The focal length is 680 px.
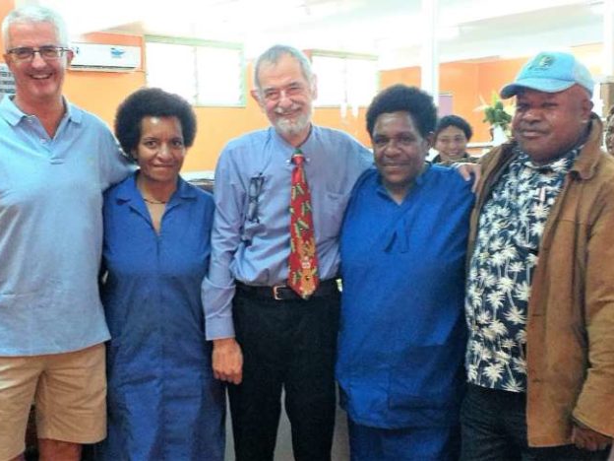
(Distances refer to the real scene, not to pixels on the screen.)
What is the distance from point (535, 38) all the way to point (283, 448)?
9.42 m

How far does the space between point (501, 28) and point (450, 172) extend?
28.3 ft

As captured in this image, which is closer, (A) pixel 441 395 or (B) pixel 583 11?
(A) pixel 441 395

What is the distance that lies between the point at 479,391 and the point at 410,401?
0.22 metres

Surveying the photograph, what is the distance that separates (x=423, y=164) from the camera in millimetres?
1983

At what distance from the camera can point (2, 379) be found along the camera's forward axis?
186 centimetres

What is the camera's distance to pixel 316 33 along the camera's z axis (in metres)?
10.3

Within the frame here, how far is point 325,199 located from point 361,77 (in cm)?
1046

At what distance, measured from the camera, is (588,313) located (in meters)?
1.54

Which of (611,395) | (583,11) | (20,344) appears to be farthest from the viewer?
(583,11)

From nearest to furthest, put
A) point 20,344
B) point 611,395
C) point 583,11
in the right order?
1. point 611,395
2. point 20,344
3. point 583,11

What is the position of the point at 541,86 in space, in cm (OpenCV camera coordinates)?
(54, -33, 159)

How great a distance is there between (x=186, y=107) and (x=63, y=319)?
2.38 feet

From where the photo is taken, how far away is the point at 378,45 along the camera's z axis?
1187cm

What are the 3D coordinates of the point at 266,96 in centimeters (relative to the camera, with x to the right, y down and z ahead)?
(-12, -40, 201)

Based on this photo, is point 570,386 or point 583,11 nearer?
point 570,386

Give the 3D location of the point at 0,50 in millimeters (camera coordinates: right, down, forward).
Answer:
(-1348, -790, 2962)

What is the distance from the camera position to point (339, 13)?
8817 millimetres

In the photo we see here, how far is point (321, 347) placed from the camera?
2011 mm

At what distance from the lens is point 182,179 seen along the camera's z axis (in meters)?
2.09

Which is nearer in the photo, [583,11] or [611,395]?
[611,395]

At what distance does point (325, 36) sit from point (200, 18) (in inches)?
100

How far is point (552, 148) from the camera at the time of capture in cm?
163
